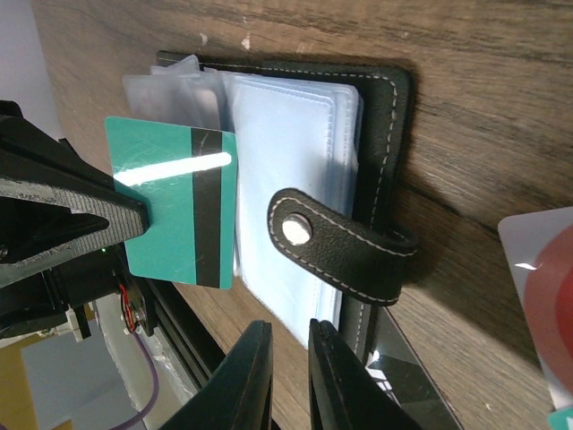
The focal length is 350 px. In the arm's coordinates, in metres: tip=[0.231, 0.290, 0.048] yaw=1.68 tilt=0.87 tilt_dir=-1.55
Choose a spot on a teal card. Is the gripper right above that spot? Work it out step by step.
Teal card: at (177, 169)
Spot straight below the gripper: (365, 297)
Gap right in the image ≈ -0.081 m
Gap up in the image ≈ 0.031 m
Image right, in the arm's axes = (cos(yaw), sin(yaw)) = (cos(1.68), sin(1.68)) = (-0.109, 0.994)
Image up, in the arm's axes = (-sin(yaw), cos(yaw)) = (-0.994, -0.109)
Move = gap right × image right + gap up × image up = -0.081 × (-0.109, 0.994) + 0.031 × (-0.994, -0.109) = (-0.022, -0.084) m
Goal = tip + move = (0.231, 0.290) + (-0.022, -0.084) = (0.209, 0.206) m
Distance to move = √((-0.022)² + (-0.084)²) = 0.087 m
Lined up (within 0.02 m)? 0.087 ≥ 0.02, so no
